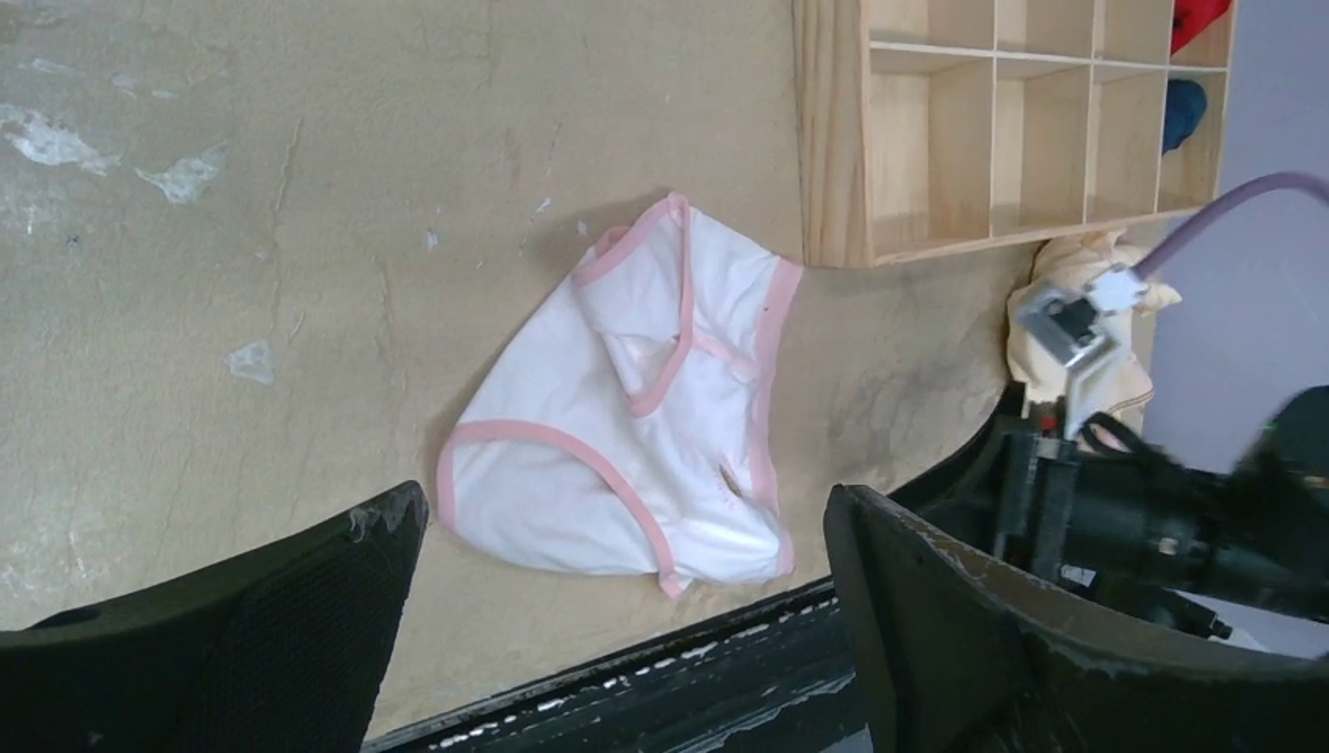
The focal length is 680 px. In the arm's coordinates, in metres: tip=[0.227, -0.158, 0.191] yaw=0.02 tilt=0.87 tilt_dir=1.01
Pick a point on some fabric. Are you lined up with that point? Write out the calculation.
Fabric: pixel (607, 471)
Where the gripper would land, going straight down: (434, 392)
Offset right in the image ≈ 0.086 m
Offset up in the image ≈ -0.049 m
Image right, in the arm's axes = (cos(yaw), sin(yaw)) = (cos(0.02), sin(0.02)) = (1.000, 0.020)
Image up, in the arm's axes = (-sin(yaw), cos(yaw)) = (-0.020, 1.000)
Move = offset right × image right + offset up × image up = 0.086 × (1.000, 0.020) + (-0.049) × (-0.020, 1.000) = (0.087, -0.047) m
Target = tip + move = (0.227, -0.158) + (0.087, -0.047) = (0.314, -0.205) m
Length of the move = √(0.087² + (-0.047)²) = 0.099 m
Lined up (within 0.02 m)? 0.099 ≥ 0.02, so no
